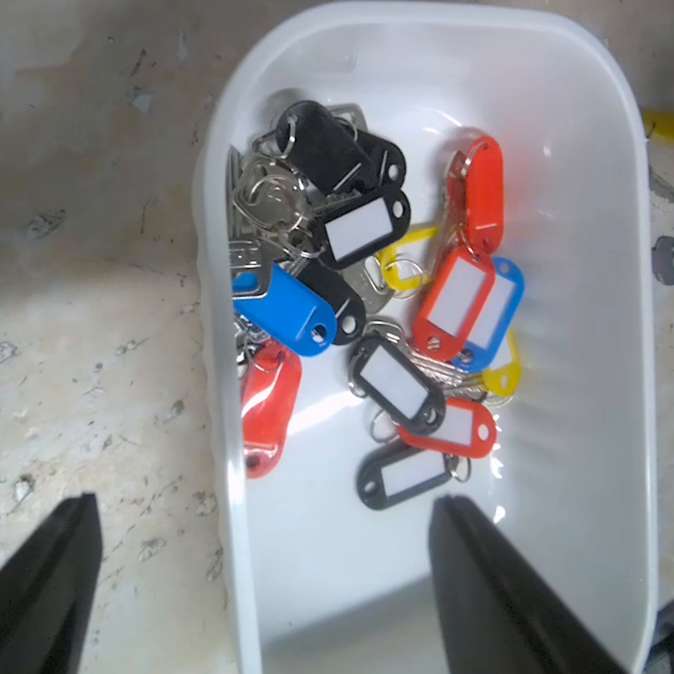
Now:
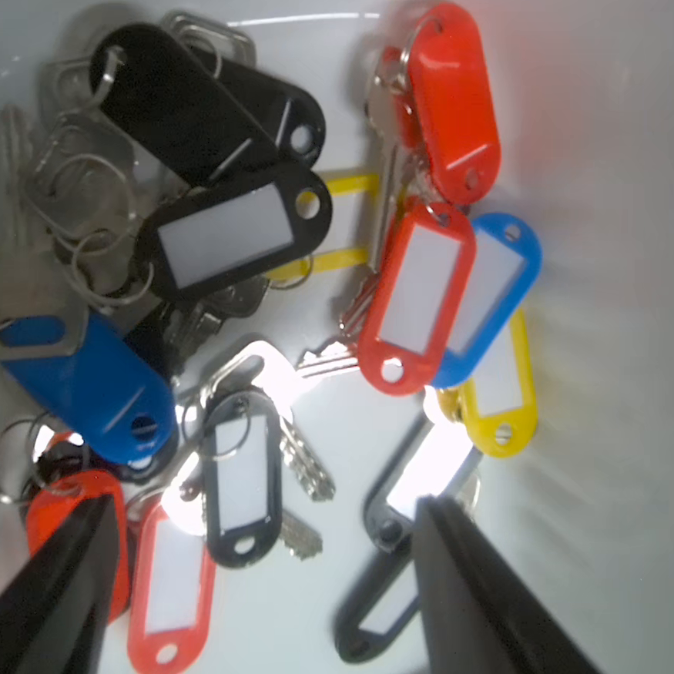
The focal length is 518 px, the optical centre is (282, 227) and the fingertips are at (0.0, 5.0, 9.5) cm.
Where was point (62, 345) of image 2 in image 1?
[256, 291]
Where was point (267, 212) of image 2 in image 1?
[379, 214]
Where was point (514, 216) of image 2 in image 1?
[510, 260]
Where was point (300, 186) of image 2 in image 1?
[394, 200]
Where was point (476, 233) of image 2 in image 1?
[493, 267]
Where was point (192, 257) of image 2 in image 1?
[342, 240]
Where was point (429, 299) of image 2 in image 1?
[462, 303]
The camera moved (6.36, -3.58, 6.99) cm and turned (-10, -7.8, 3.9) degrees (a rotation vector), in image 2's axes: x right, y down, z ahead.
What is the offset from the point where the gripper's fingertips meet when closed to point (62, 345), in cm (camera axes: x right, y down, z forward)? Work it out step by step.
Match in image 1: (256, 291)
Lens distortion: small
With the camera's turn undone = (256, 291) rotated by (10, 7.8, -3.9) degrees = (328, 199)
Shift in x = 328 − 62 = 266 px
Pixels from centre = 328 − 282 = 46 px
Depth = (focal length × move right − pixels from centre × move ahead) / shift = (518 × 6.36 − 46 × 6.99) / 266 = (3294.48 − 321.54) / 266 = 2972.94 / 266 = 11.2 cm
Right of the camera ≈ -4.8 cm
Down from the camera ≈ 2.4 cm
Offset = (right, down, depth) − fingertips = (-4.8, 2.4, 11.2) − (0.0, 5.0, 9.5) = (-4.8, -2.6, 1.7) cm
Would closing now pinch that exact spot? no
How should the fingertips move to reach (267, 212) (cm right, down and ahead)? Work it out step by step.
Match in image 1: (379, 214)
Lens distortion: small
With the camera's turn undone = (379, 214) rotated by (10, 7.8, -3.9) degrees = (453, 110)
Shift in x = 453 − 267 = 186 px
Pixels from centre = 453 − 282 = 171 px
Depth = (focal length × move right − pixels from centre × move ahead) / shift = (518 × 6.36 − 171 × 6.99) / 186 = (3294.48 − 1195.29) / 186 = 2099.19 / 186 = 11.3 cm
Right of the camera = (x − centre x) × depth / focal length = (267 − 282) × 11.3 / 518 = -0.3 cm
Down from the camera = (y − centre y) × depth / focal length = (212 − 227) × 11.3 / 518 = -0.3 cm
Offset = (right, down, depth) − fingertips = (-0.3, -0.3, 11.3) − (0.0, 5.0, 9.5) = (-0.3, -5.3, 1.8) cm
Would closing now pinch that exact spot? no
